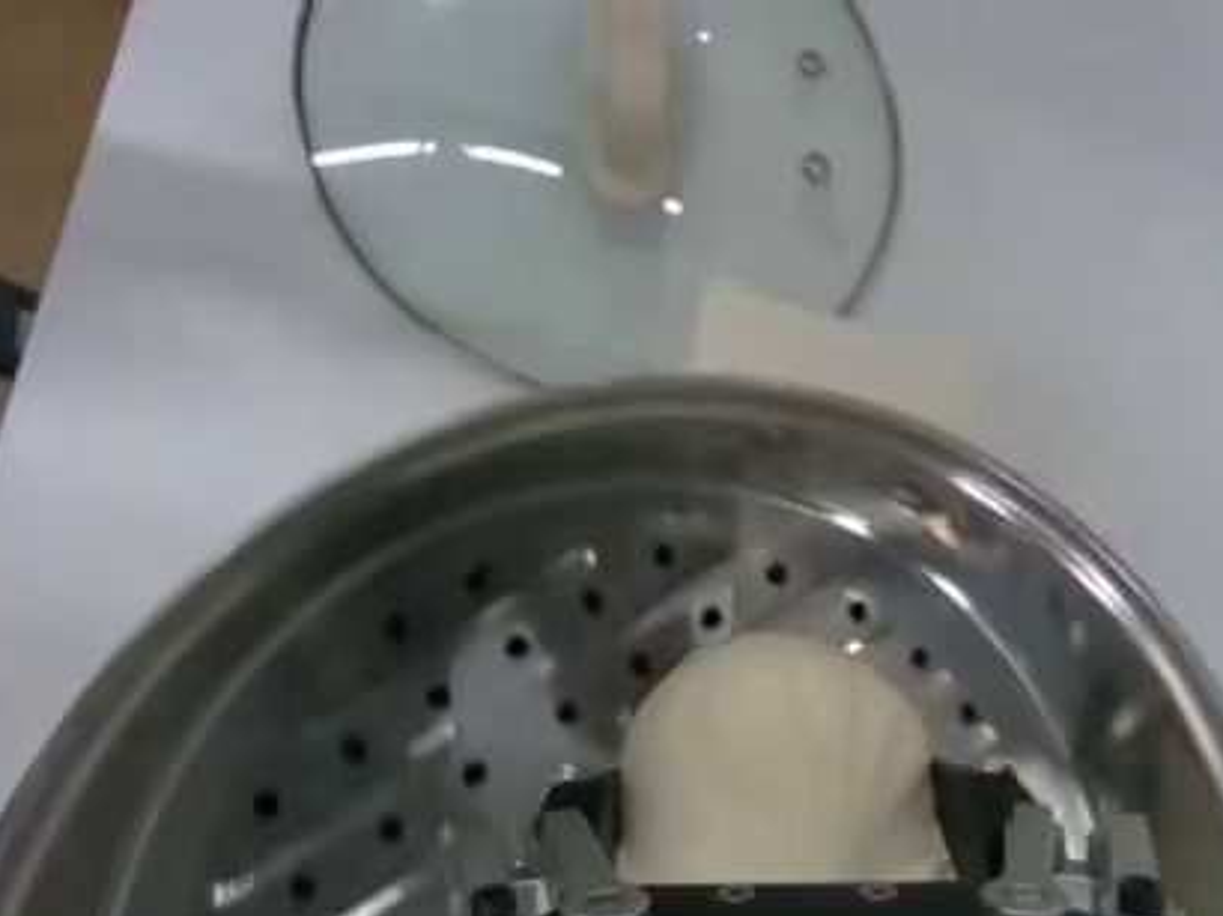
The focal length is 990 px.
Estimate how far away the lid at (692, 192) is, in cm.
45.8
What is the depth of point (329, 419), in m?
0.415
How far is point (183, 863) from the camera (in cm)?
24.2
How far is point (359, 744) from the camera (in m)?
0.259
